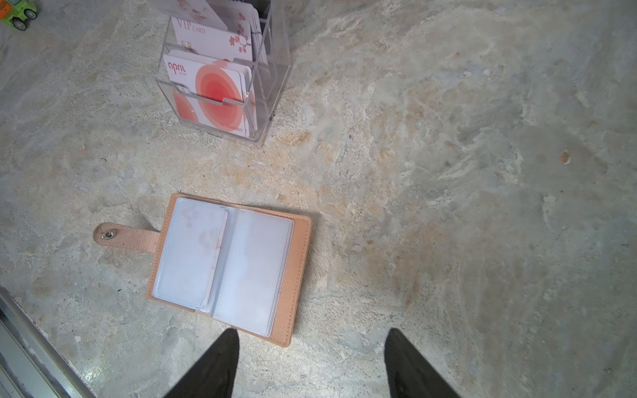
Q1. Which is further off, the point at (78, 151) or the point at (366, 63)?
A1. The point at (78, 151).

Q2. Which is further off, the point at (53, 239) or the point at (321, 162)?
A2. The point at (53, 239).

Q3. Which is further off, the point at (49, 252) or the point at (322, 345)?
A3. The point at (49, 252).

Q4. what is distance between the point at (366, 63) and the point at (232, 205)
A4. Around 19.6 cm.

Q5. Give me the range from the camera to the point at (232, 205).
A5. Around 23.3 cm.

